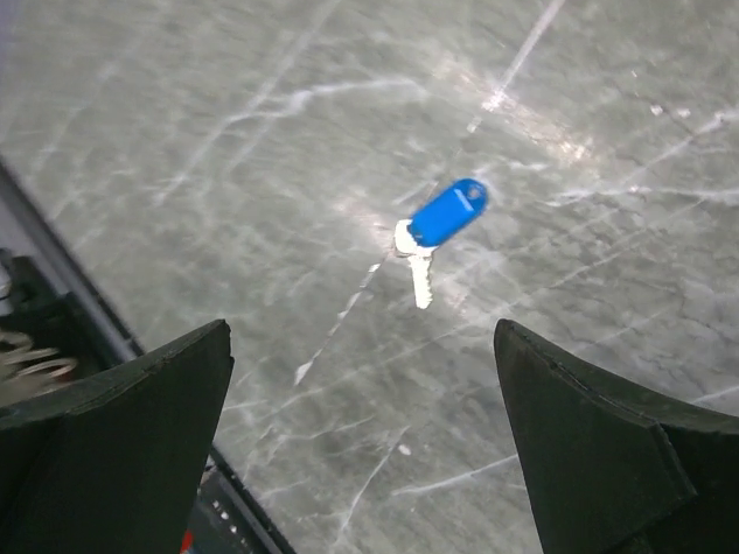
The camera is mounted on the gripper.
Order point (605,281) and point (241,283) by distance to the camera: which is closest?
point (605,281)
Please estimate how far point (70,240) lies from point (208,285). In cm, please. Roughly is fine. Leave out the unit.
20
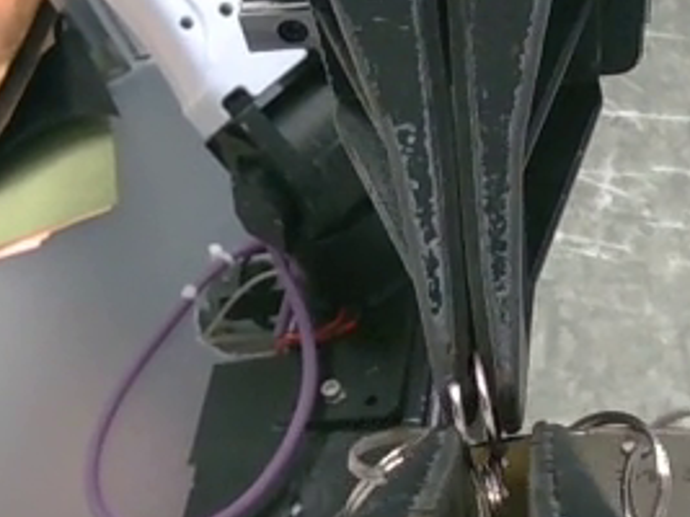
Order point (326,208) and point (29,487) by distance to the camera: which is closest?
point (326,208)
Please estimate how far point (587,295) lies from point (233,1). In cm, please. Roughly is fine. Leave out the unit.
23
